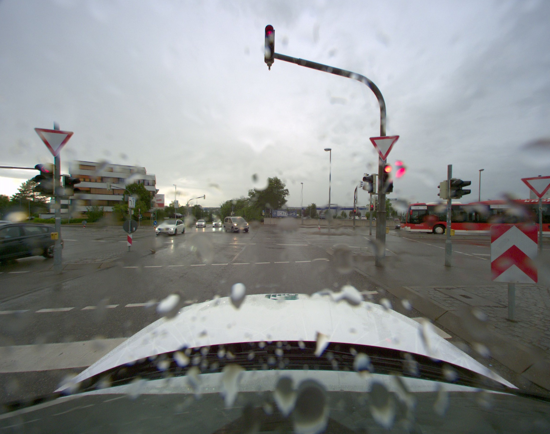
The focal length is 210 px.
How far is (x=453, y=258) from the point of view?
2975 millimetres

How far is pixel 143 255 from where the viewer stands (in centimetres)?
874

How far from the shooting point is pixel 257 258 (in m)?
7.61

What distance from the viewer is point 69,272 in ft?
19.7

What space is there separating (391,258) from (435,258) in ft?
6.71

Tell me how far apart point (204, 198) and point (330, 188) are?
30131 mm

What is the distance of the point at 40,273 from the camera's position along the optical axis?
5883mm

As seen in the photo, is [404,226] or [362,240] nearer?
[362,240]

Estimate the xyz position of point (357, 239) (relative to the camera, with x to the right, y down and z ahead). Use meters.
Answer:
(5.46, 1.63, 14.29)

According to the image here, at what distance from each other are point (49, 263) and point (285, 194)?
4479cm

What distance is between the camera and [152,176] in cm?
6198

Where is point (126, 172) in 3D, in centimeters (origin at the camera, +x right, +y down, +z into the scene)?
(-4361, -1213, 5884)

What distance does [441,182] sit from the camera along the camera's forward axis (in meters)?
6.90

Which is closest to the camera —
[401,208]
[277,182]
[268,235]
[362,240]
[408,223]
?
[362,240]

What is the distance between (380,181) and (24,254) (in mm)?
12796

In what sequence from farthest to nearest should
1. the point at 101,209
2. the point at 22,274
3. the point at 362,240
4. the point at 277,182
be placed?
the point at 101,209, the point at 277,182, the point at 362,240, the point at 22,274

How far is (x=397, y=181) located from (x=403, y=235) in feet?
43.3

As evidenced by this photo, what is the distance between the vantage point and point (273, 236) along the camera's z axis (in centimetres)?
1639

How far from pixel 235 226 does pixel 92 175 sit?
187ft

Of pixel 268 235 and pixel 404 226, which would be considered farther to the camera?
pixel 404 226

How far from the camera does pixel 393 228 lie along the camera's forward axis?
2883 cm

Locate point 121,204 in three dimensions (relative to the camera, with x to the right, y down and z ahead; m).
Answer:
(-40.21, -2.95, 52.73)

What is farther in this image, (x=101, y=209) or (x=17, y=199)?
(x=17, y=199)
